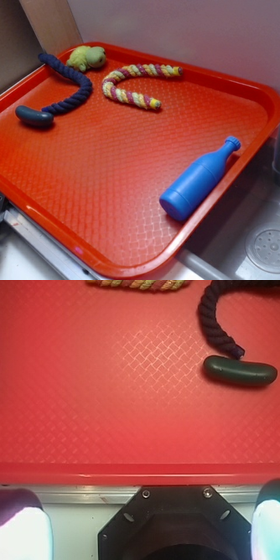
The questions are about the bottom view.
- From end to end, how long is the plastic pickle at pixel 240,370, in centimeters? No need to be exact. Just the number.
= 7
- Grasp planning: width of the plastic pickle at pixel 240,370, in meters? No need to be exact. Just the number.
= 0.02
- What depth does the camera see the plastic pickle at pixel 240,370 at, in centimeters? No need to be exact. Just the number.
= 27
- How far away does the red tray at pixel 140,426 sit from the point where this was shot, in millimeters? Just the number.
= 289
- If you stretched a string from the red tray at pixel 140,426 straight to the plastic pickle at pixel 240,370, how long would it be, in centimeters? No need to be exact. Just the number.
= 11
